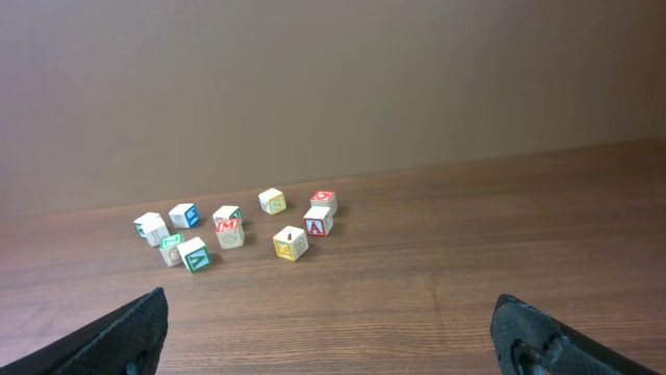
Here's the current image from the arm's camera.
Question: left or right of the gripper, the green-faced cube seen at <194, 253>? Reply in plain English.
Answer: The answer is left.

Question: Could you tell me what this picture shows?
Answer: Several small pale cubes with coloured faces, some bearing letters, are scattered on a brown wood-grain surface in front of a plain wall, with two dark gripper tips at the bottom corners.

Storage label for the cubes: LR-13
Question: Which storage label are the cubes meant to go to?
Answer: LR-13

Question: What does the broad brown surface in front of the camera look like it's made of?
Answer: Wood, or a wood-look material

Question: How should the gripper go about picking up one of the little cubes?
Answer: Close the jaws gently on two opposite faces, taking care not to bump the neighbouring cubes.

